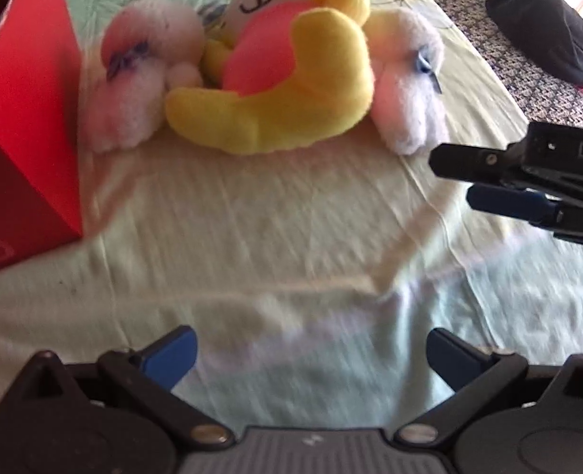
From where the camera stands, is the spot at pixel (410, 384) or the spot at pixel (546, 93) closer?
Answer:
spot at pixel (410, 384)
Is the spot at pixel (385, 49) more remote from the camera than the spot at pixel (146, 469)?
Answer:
yes
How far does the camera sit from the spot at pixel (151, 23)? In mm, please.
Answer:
190
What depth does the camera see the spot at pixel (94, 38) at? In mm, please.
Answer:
270
